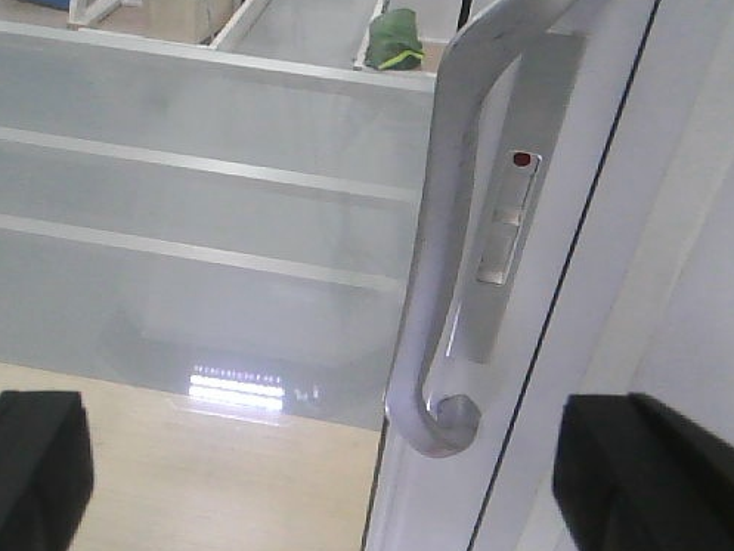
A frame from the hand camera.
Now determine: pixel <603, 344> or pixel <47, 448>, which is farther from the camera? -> Pixel <603, 344>
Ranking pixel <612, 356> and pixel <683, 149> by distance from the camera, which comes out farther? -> Pixel <612, 356>
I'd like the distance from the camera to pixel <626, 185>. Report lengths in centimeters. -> 36.9 centimetres
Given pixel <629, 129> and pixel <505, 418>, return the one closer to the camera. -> Pixel <629, 129>
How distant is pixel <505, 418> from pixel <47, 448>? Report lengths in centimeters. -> 40.9 centimetres
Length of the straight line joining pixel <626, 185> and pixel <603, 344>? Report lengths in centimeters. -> 10.5 centimetres
